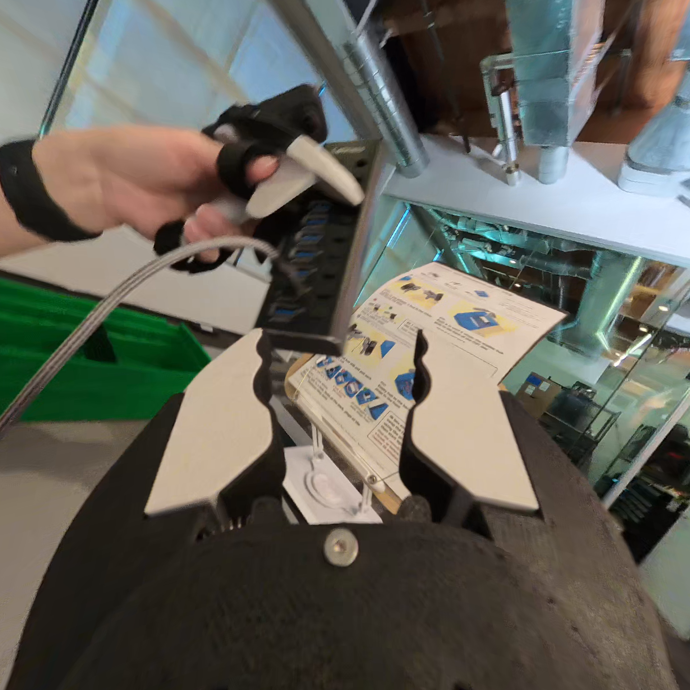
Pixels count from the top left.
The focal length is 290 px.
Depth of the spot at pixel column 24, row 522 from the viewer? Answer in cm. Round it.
27 centimeters from the camera.
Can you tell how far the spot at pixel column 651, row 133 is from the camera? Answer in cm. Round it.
Somewhere near 180 centimeters.
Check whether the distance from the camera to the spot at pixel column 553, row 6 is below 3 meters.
yes
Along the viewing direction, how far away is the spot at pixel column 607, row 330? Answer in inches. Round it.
Maybe 193 inches.
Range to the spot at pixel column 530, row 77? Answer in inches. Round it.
Somewhere near 68 inches.
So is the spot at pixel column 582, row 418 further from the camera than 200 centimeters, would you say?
yes
